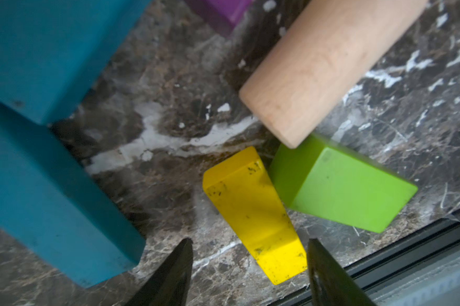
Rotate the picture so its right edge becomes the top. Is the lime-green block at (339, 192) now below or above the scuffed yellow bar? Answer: Above.
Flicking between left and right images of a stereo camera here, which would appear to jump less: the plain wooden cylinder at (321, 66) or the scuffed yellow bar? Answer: The scuffed yellow bar.
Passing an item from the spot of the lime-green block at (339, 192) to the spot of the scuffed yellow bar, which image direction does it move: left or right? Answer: Left.
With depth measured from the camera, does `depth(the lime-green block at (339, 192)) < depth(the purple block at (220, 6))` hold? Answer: No.
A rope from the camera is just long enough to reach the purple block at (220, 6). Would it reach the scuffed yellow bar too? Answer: No.
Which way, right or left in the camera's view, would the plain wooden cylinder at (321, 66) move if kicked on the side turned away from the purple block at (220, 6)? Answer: Left.
